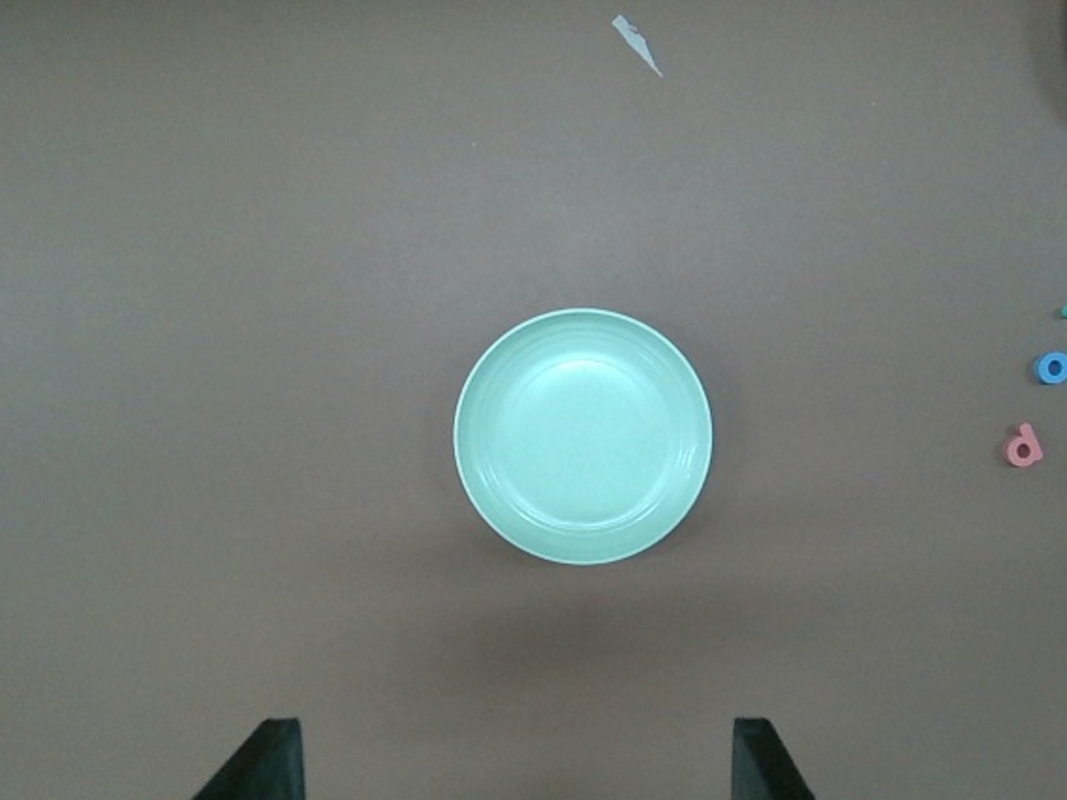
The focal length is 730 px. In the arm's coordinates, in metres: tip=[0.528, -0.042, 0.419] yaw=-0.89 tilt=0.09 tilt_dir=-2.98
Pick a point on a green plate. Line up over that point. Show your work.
Green plate: at (583, 412)
Spot straight below the gripper: (577, 447)
Error right in the picture: about 0.006 m
Error up in the picture: about 0.028 m
Picture right, in the arm's axes = (cos(yaw), sin(yaw)) = (cos(-0.89), sin(-0.89)) = (0.629, -0.777)
Picture up, in the arm's axes = (-sin(yaw), cos(yaw)) = (0.777, 0.629)
Move = error right * picture right + error up * picture up = 0.006 * (0.629, -0.777) + 0.028 * (0.777, 0.629) = (0.026, 0.013) m
New position = tip + move = (0.528, -0.042) + (0.026, 0.013) = (0.554, -0.029) m
Distance to move = sqrt(0.026^2 + 0.013^2) = 0.029 m
Lined up before the move (within 0.02 m)? 0.029 >= 0.02, so no
